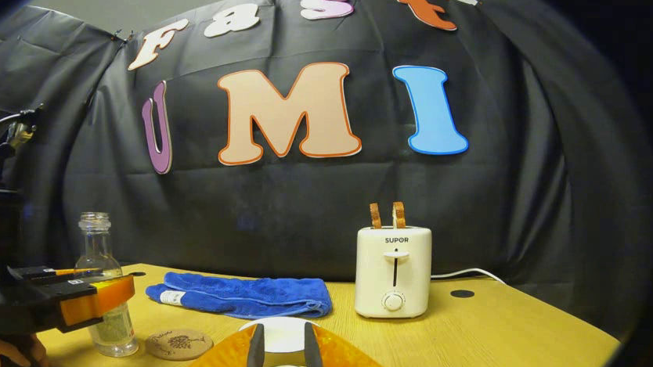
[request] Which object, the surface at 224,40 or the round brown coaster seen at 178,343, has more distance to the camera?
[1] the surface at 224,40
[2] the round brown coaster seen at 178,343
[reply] [1] the surface at 224,40
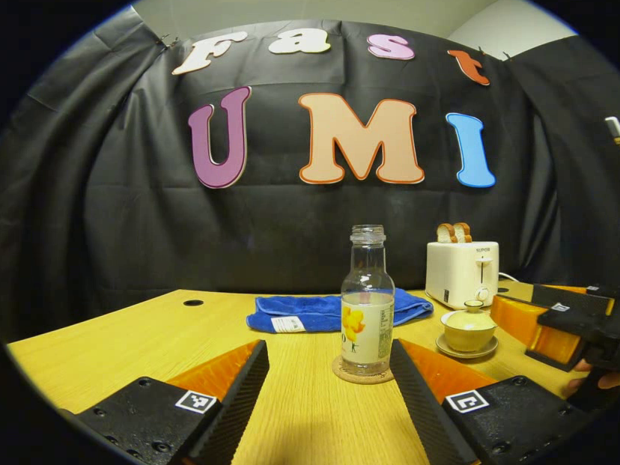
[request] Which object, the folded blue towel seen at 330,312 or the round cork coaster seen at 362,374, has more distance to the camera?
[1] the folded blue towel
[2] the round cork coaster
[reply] [1] the folded blue towel
